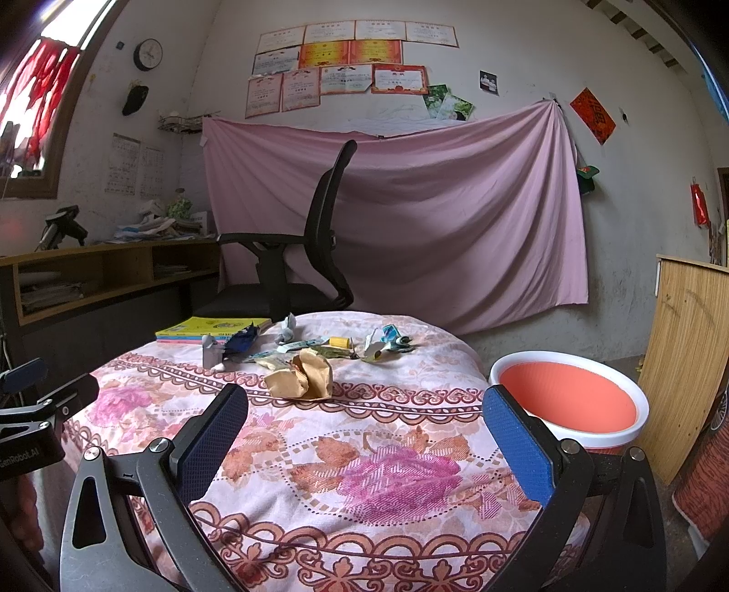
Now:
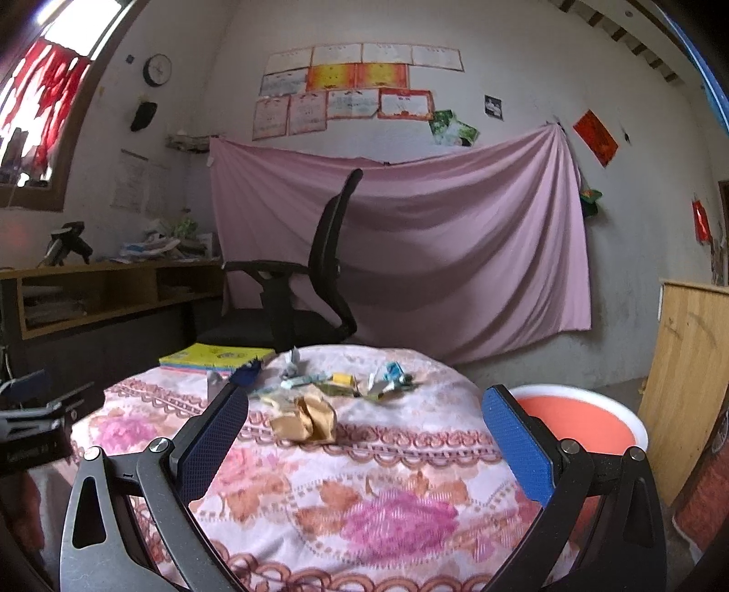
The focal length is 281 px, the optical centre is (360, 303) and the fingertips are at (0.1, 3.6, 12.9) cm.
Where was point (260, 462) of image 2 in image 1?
[255, 422]
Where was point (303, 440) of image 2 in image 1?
[299, 398]
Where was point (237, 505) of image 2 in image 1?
[230, 464]
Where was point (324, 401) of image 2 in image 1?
[320, 356]
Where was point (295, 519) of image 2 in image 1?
[289, 476]
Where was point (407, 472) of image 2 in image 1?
[406, 428]
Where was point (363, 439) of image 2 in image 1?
[360, 396]
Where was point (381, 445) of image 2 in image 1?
[378, 402]
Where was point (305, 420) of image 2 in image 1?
[300, 377]
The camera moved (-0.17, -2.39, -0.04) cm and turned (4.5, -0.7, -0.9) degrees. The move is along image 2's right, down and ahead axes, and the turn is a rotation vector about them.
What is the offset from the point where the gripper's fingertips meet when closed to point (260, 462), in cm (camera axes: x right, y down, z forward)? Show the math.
Same point in image 1: (255, 422)
Lens distortion: too large to triangulate
Depth ≈ 21.1 cm
Right of the camera ≈ -9.0 cm
Down from the camera ≈ 14.3 cm
Offset = (right, down, depth) - fingertips = (-9.0, 14.3, 21.1) - (0.1, 3.6, 12.9) = (-9.1, 10.7, 8.2) cm
Between the fingers? no
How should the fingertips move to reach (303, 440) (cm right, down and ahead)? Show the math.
Same point in image 1: (299, 398)
Lens distortion: too large to triangulate
Depth ≈ 25.0 cm
Right of the camera ≈ -5.6 cm
Down from the camera ≈ 13.5 cm
Offset = (right, down, depth) - fingertips = (-5.6, 13.5, 25.0) - (0.1, 3.6, 12.9) = (-5.7, 9.9, 12.1) cm
Between the fingers? no
